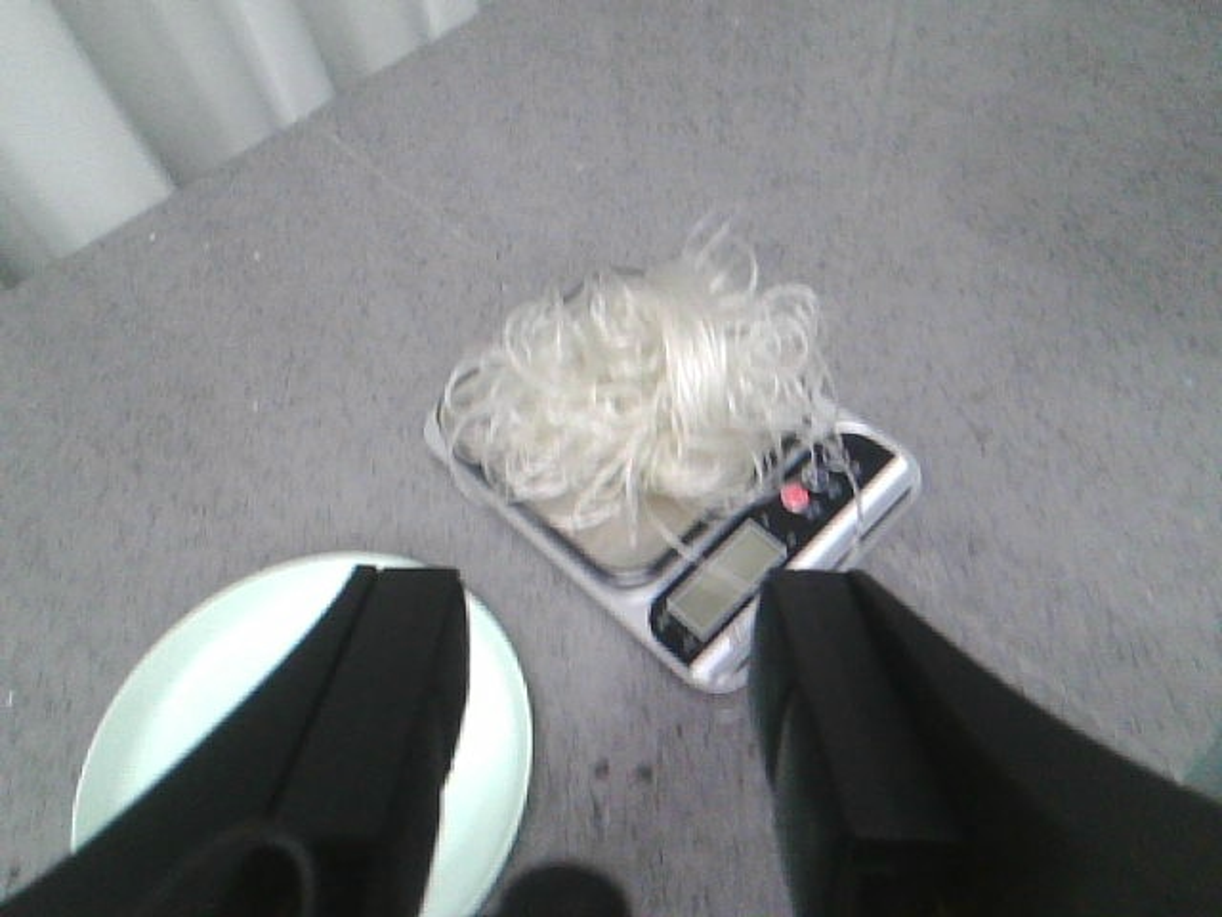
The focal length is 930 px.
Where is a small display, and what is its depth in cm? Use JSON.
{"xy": [715, 591], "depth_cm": 39.6}
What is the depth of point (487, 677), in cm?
39.7
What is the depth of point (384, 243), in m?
0.58
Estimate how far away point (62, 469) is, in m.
0.50
